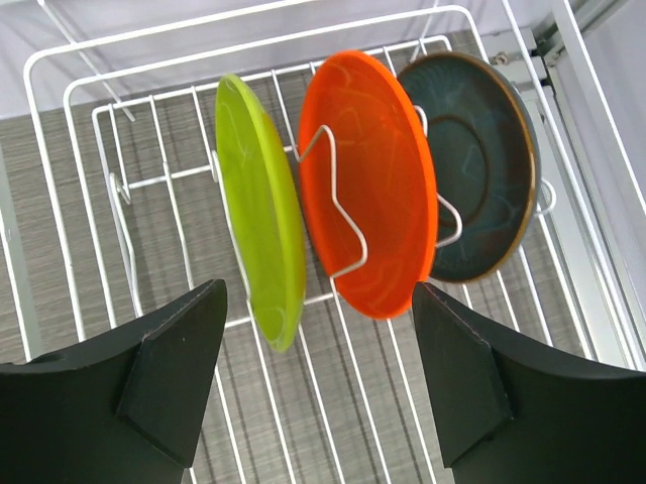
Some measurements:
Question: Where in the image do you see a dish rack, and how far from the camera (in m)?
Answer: column 76, row 216, 0.29 m

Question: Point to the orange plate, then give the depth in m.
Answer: column 373, row 193, 0.22 m

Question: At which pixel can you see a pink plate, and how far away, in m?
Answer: No pink plate in view, so I can't say.

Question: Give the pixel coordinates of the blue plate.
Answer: column 483, row 166

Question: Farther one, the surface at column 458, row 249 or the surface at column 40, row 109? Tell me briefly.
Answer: Farther: the surface at column 40, row 109

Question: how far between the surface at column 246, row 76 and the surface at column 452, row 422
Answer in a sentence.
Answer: They're about 0.29 m apart.

